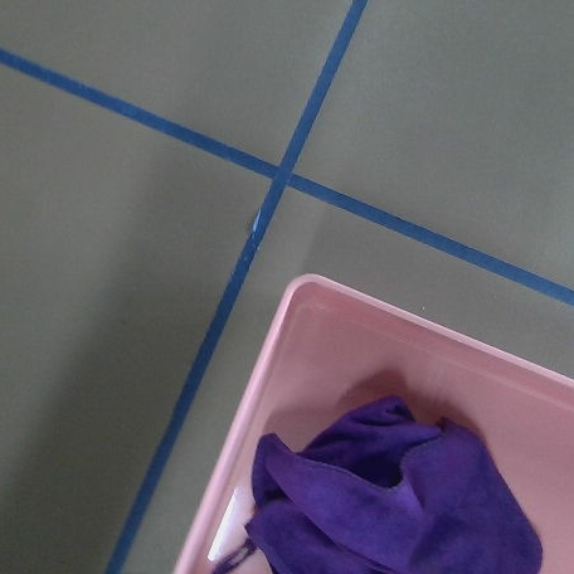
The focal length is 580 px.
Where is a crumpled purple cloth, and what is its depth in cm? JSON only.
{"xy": [400, 499], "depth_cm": 34.7}
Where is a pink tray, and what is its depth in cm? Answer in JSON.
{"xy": [477, 374], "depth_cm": 40.3}
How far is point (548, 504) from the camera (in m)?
0.396
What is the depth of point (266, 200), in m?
0.419
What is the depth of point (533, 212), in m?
0.415
